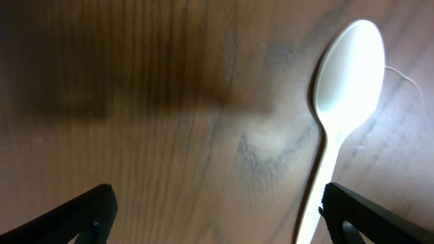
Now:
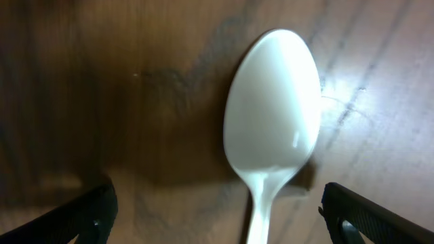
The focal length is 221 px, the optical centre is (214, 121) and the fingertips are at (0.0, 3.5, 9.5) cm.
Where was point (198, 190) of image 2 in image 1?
[286, 133]
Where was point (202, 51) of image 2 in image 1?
[308, 31]
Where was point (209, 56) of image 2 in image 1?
[312, 35]
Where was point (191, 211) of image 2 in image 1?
[278, 151]
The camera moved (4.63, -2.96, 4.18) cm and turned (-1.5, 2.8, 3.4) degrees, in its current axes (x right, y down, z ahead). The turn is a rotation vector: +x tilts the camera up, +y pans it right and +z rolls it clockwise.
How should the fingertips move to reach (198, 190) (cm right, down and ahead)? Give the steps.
Match in image 1: (286, 133)
Lens distortion: small
Without the rotation = (286, 133) rotated by (1.5, -2.8, -3.4) degrees = (275, 123)
Disparity in x = 275 - 198 = 77 px
Pixels from centre = 275 - 214 = 61 px
Depth = (focal length · move right - pixels from centre · move ahead) / disparity = (221 · 4.63 - 61 · 4.18) / 77 = (1023.23 - 254.98) / 77 = 768.25 / 77 = 10.0 cm
Right of the camera = (x - centre x) · depth / focal length = (198 - 214) · 10.0 / 221 = -0.7 cm
Down from the camera = (y - centre y) · depth / focal length = (190 - 121) · 10.0 / 221 = 3.1 cm
From the fingertips = (right, down, depth) - fingertips = (-0.7, 3.1, 10.0) - (0.0, 3.5, 9.5) = (-0.7, -0.4, 0.5) cm
Would closing now pinch that exact spot? maybe
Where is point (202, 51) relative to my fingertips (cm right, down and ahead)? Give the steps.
Match in image 1: (308, 31)
Lens distortion: small
Without the rotation = (308, 31) rotated by (1.5, -2.8, -3.4) degrees = (291, 21)
Disparity in x = 291 - 202 = 89 px
Pixels from centre = 291 - 214 = 77 px
Depth = (focal length · move right - pixels from centre · move ahead) / disparity = (221 · 4.63 - 77 · 4.18) / 89 = (1023.23 - 321.86) / 89 = 701.37 / 89 = 7.9 cm
Right of the camera = (x - centre x) · depth / focal length = (202 - 214) · 7.9 / 221 = -0.4 cm
Down from the camera = (y - centre y) · depth / focal length = (51 - 121) · 7.9 / 221 = -2.5 cm
From the fingertips = (right, down, depth) - fingertips = (-0.4, -2.5, 7.9) - (0.0, 3.5, 9.5) = (-0.4, -6.0, -1.6) cm
Would closing now pinch that exact spot? no
